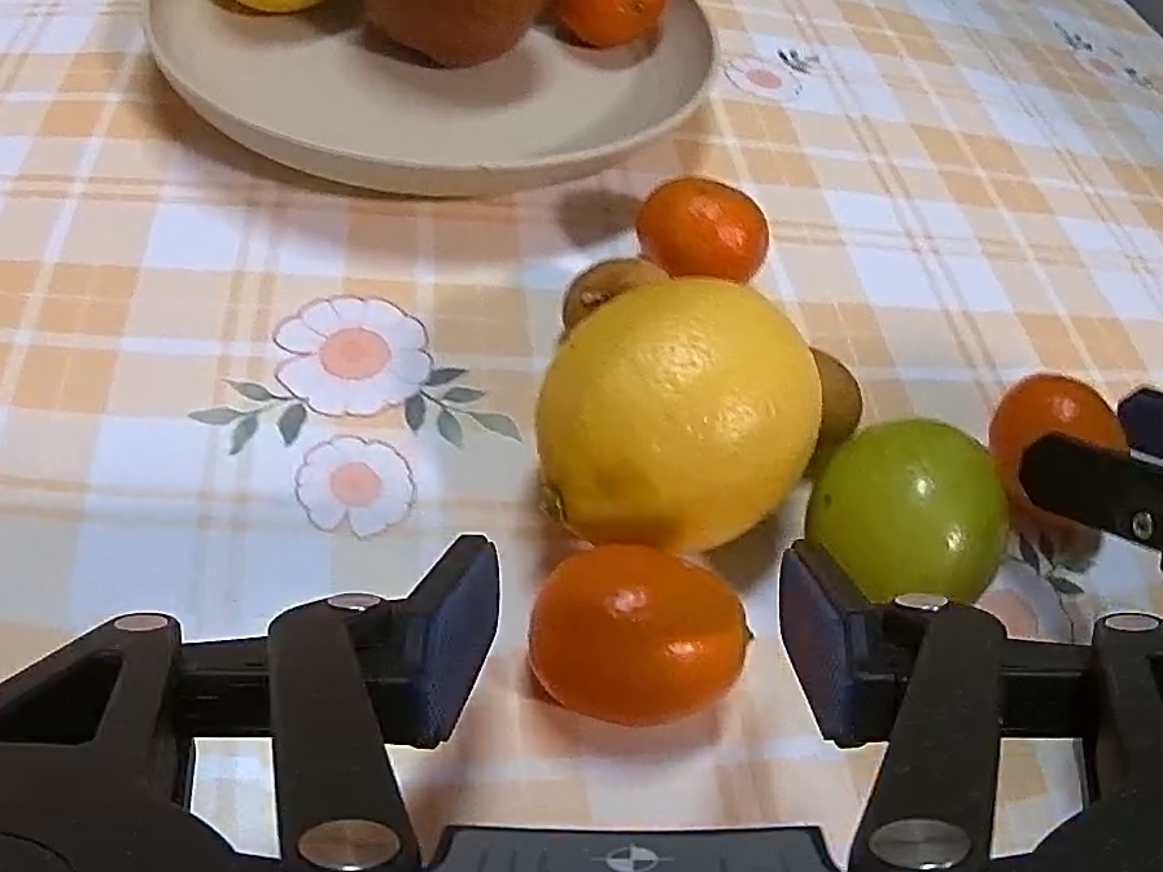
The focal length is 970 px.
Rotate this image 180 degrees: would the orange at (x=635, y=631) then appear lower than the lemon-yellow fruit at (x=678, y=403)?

no

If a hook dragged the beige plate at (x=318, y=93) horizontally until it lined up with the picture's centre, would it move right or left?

right

